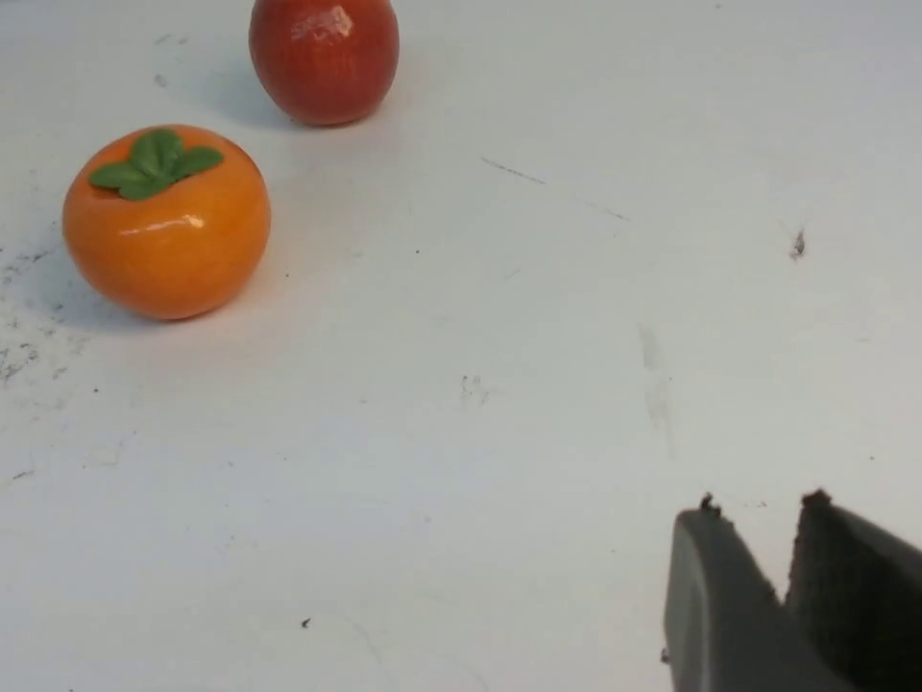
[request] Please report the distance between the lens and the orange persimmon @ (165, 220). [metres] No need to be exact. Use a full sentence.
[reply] In camera coordinates, the orange persimmon @ (165, 220) has a depth of 0.33 m.
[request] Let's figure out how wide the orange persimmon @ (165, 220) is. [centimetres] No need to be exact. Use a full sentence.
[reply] The breadth of the orange persimmon @ (165, 220) is about 8 cm.
